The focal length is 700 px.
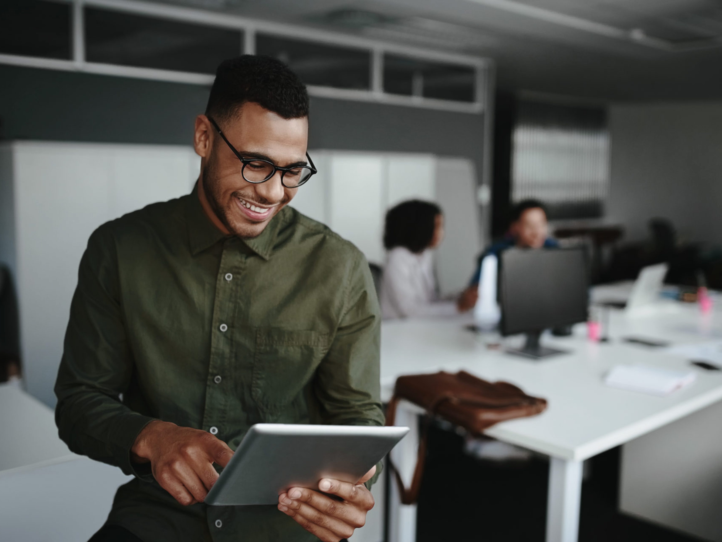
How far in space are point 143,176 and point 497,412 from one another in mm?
2952

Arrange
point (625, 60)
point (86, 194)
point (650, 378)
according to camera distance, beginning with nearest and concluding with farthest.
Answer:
1. point (650, 378)
2. point (86, 194)
3. point (625, 60)

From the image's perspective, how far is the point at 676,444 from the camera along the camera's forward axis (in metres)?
3.15

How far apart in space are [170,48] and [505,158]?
5960mm

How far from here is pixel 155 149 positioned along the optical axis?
4571 millimetres

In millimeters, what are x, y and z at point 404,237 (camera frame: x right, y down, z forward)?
(248, -191, 3958)

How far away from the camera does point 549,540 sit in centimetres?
210

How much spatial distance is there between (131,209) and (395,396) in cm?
118

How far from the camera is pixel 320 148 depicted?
6.15 meters

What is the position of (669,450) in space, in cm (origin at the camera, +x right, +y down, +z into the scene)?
(140, 81, 318)

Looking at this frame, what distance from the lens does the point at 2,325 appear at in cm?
384

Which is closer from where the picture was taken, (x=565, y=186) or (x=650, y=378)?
(x=650, y=378)

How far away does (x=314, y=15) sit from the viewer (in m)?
5.35

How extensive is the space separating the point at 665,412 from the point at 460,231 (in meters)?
5.06

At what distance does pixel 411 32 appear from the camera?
5.97m

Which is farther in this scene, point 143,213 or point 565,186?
point 565,186

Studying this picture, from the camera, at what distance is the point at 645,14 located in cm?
525

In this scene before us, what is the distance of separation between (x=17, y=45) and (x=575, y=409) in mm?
4024

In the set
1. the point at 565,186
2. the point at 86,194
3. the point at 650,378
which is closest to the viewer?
the point at 650,378

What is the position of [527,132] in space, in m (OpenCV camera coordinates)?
(2.46, -2.05, 10.36)

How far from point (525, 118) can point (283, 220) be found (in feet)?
30.6

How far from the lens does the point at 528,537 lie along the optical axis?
305 cm
